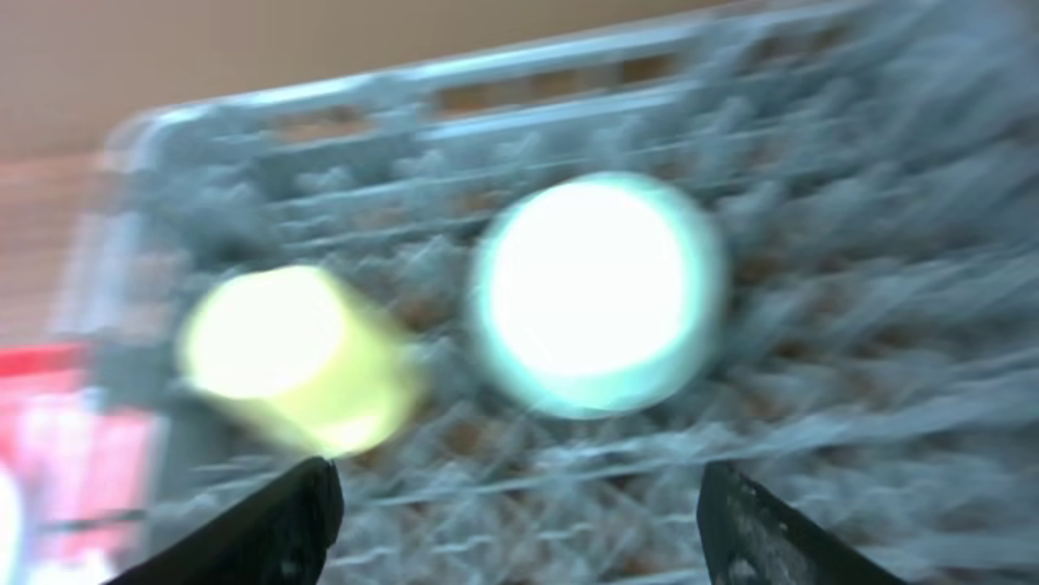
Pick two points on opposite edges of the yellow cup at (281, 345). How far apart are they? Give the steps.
True span ~ 11.2 cm
Edges: (207, 294), (400, 427)
Span in the image = sqrt((400 - 207)**2 + (427 - 294)**2) = 234 px
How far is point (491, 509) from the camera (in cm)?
26.4
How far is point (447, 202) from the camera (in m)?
0.336
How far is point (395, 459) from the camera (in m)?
0.281
